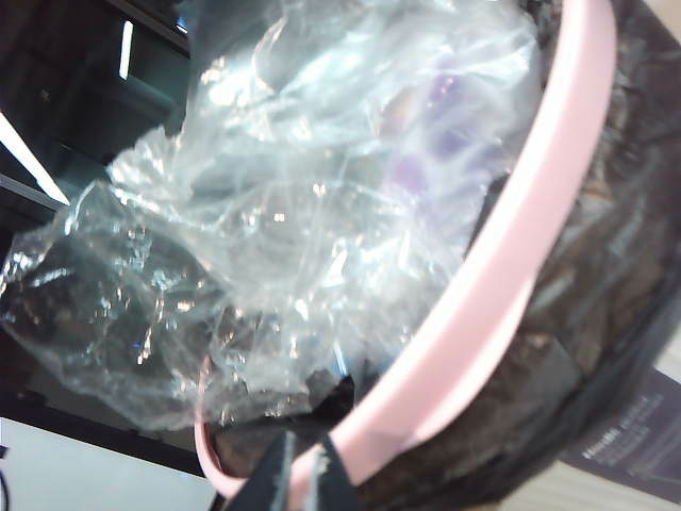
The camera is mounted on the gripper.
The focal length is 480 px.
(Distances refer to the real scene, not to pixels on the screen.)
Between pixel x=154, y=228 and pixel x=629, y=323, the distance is 16 centimetres.
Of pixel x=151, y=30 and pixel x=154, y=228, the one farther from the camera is pixel x=151, y=30.
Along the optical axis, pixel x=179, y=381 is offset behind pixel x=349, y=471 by 8 centimetres.
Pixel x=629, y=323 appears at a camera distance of 13 centimetres.
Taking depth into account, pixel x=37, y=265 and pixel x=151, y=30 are 306 centimetres apart.
